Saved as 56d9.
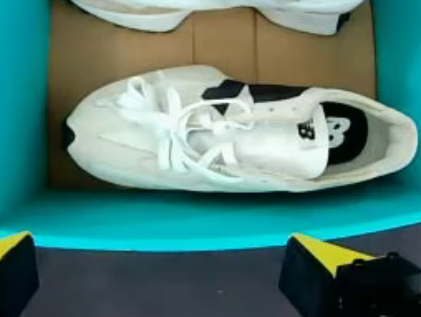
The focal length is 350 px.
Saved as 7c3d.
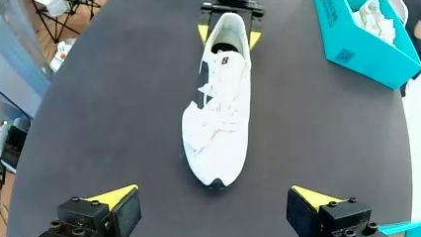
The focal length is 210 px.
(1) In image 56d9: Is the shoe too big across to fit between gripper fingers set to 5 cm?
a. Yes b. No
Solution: a
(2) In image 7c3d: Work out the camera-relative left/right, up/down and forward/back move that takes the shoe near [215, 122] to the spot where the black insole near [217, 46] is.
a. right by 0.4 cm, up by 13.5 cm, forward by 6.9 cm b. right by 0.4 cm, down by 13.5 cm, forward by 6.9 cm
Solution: a
